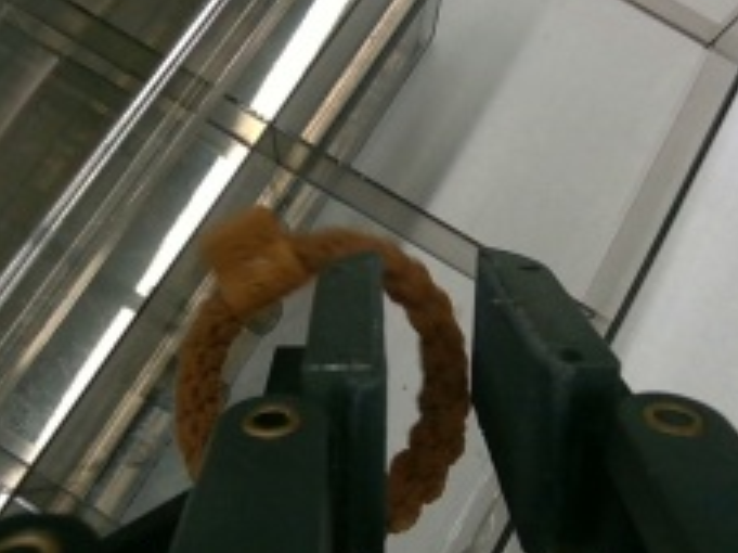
- Does the point at (489, 118) or the point at (229, 24) sit farther from the camera?
[A] the point at (489, 118)
[B] the point at (229, 24)
- A
- Estimate the real-world distance between the point at (697, 304) and the point at (417, 131).
[A] 2.4 inches
[B] 3.8 inches
[C] 1.5 inches
[D] 6.1 inches
- B
- Is it the case that the point at (225, 4) is closer to the camera than the point at (697, 304)?
[A] Yes
[B] No
- A
